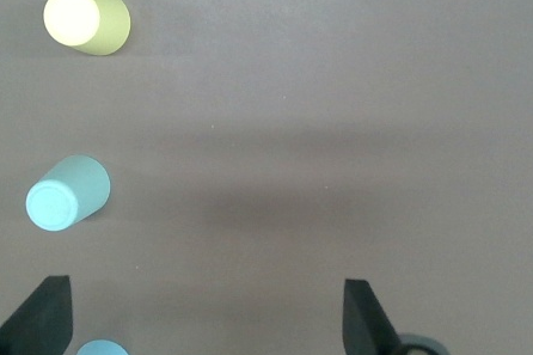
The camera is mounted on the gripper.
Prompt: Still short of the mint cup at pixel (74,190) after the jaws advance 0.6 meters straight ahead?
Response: Nope.

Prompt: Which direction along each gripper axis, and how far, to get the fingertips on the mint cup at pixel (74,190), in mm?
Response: Left by 165 millimeters, down by 51 millimeters and forward by 323 millimeters.

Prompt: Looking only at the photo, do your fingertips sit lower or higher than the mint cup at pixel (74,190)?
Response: Lower.

